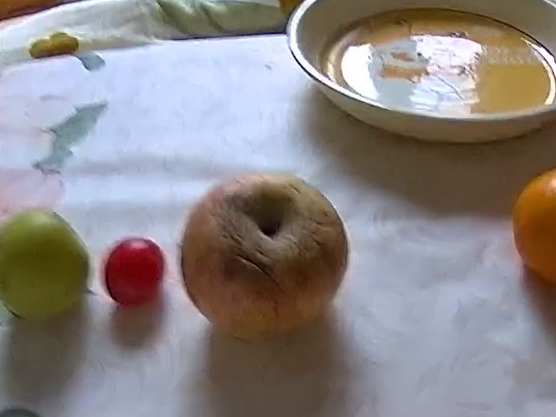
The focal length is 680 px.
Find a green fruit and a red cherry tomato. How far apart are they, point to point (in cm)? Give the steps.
Green fruit: at (39, 259), depth ~ 28.4 cm
Red cherry tomato: at (136, 262), depth ~ 30.1 cm
Difference across the image ~ 4.1 cm
Depth difference = 30.1 - 28.4 = 1.7 cm
Straight-line distance = sqrt(difference across the image**2 + depth difference**2) = sqrt(4.1**2 + 1.7**2) = 4.4 cm
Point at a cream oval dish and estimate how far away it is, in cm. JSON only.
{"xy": [419, 53], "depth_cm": 42.9}
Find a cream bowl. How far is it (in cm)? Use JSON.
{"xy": [323, 20], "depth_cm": 43.4}
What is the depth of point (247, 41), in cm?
46.7
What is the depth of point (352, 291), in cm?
31.1
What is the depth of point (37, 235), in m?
0.284
